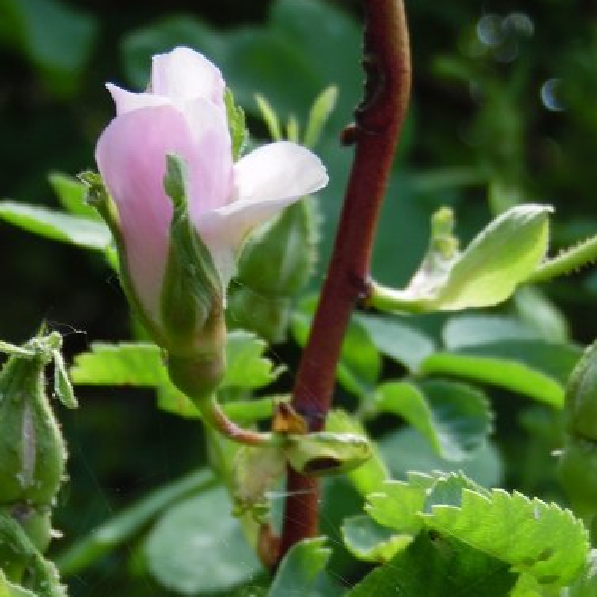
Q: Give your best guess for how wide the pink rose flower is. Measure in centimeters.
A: 2.3 centimeters.
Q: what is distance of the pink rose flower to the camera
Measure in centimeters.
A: 21.3 centimeters.
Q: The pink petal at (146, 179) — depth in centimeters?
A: 21.2 centimeters.
